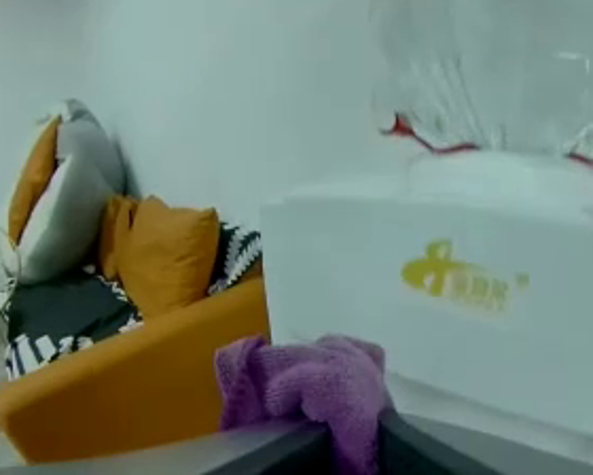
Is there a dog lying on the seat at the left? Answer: No, there is no dog there.
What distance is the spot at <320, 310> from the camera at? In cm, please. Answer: 21.0 cm
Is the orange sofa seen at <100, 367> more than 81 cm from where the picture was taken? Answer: no
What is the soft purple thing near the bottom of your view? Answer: A piece of cloth
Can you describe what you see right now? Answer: I see a purple cloth at my gripper in front of a white box with a yellow logo, with an orange sofa piled with cushions off to the left against a pale wall.
